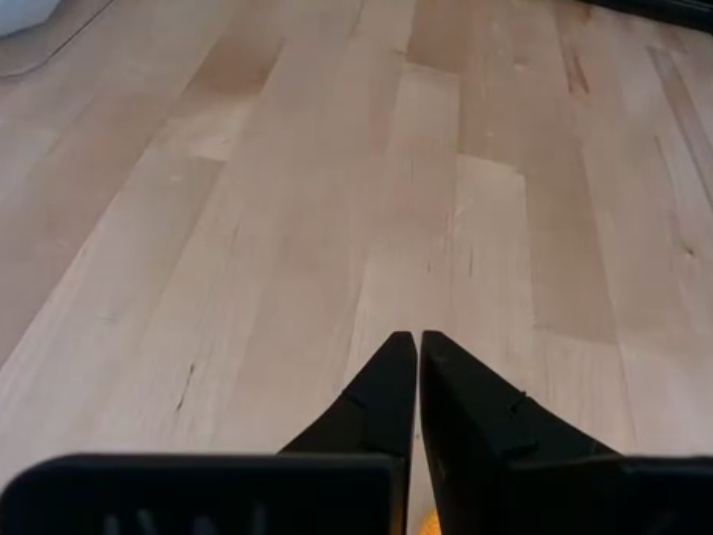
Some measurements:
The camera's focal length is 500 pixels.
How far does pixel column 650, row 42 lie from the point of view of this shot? 0.507 m
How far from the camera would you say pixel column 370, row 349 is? 0.244 m
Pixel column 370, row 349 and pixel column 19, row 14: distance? 0.306 m
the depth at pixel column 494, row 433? 0.062 m
